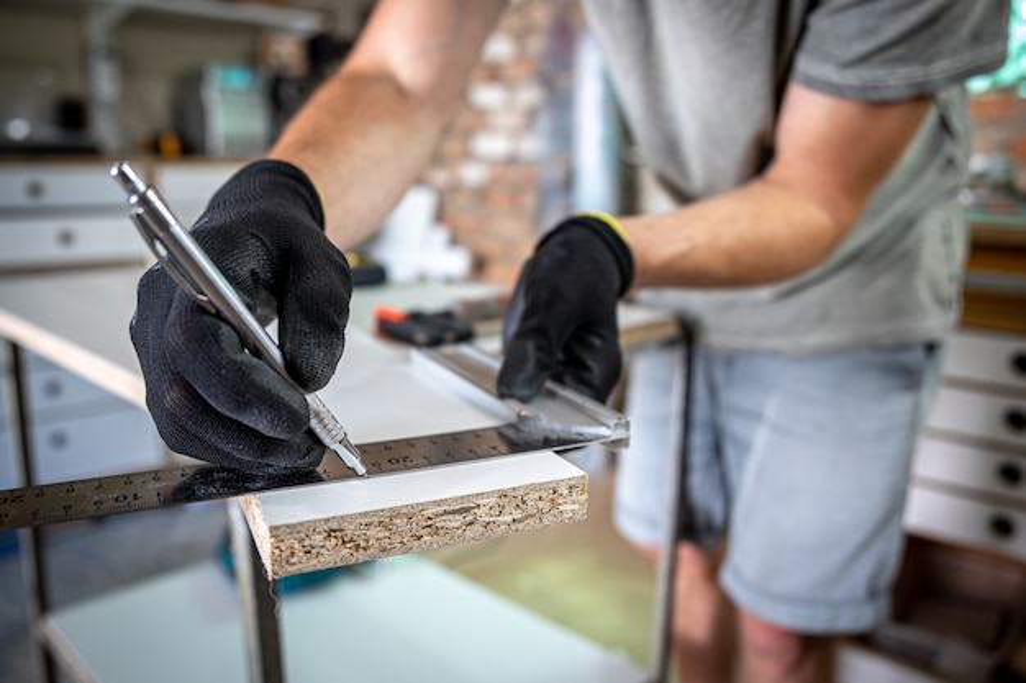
Q: Please determine how far apart the black work glove at pixel (208, 348) and point (430, 493) are.
1) 82.7 centimeters 2) 10.6 centimeters 3) 41.7 centimeters 4) 21.0 centimeters
A: 2)
Q: Please tell me the depth of the black work glove at pixel (208, 348) as seen from the camera.
1) 44.3 centimeters 2) 91.6 centimeters
A: 1)
Q: Report the depth value at the particle board panel at pixel (412, 511).
1) 46.6 centimeters 2) 26.3 centimeters
A: 1)
Q: Depth estimate for point (430, 493), please.
1) 47.5 centimeters 2) 24.2 centimeters
A: 1)
Q: Which has the larger distance to the camera, point (317, 266) or point (890, 12)?
1) point (317, 266) 2) point (890, 12)
A: 2)
Q: From point (230, 428), how far is the particle board panel at pixel (412, 511)?
1) 7.9 centimeters 2) 13.0 centimeters 3) 4.8 centimeters
A: 1)
